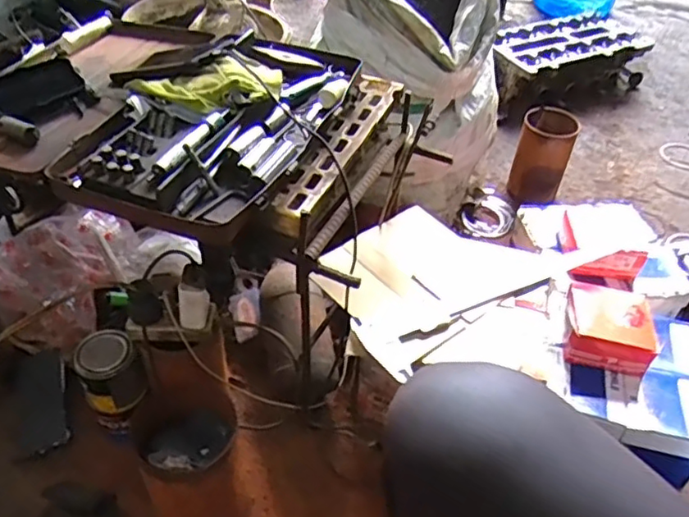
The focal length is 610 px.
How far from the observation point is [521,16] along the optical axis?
1.95m

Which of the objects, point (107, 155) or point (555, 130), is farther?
point (555, 130)

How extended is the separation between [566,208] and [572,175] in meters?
0.35

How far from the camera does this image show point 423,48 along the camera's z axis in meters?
0.93

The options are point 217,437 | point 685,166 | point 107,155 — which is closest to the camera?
point 107,155

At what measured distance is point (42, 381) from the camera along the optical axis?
0.80 metres

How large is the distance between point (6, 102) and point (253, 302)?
40.8cm

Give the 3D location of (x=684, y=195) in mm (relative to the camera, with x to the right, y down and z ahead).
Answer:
(695, -128, 1237)

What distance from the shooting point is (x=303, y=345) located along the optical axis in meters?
0.70

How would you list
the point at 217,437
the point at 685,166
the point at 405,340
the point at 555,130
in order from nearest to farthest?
the point at 217,437, the point at 405,340, the point at 555,130, the point at 685,166

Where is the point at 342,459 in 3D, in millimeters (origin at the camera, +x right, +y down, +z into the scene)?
(-3, 260, 782)

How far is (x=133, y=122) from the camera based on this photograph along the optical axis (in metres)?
0.63

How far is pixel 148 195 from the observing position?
1.801 ft

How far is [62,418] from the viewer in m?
0.78

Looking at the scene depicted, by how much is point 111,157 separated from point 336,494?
1.579 feet

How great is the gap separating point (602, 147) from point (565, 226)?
51.8 cm

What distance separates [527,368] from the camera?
29.18 inches

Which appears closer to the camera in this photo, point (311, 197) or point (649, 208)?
point (311, 197)

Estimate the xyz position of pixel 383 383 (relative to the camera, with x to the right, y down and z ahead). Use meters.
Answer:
(0.049, 0.157, 0.757)

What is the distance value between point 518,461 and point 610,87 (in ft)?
4.73

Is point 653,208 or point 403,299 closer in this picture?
point 403,299

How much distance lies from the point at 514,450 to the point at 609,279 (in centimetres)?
65.5

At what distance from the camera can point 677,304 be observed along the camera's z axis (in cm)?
89.5
